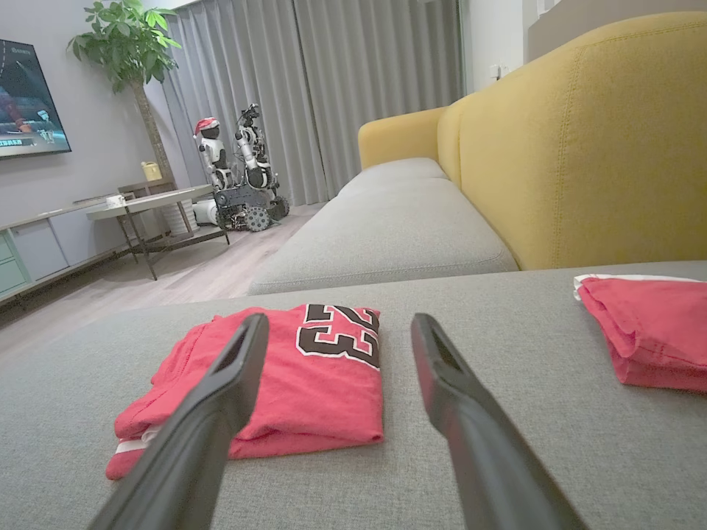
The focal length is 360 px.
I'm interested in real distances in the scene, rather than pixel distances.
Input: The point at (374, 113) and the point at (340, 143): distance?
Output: ~1.4 feet
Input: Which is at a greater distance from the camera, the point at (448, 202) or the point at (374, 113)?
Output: the point at (374, 113)
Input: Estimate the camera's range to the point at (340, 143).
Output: ~12.5 feet
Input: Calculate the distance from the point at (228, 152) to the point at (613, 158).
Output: ~12.9 feet
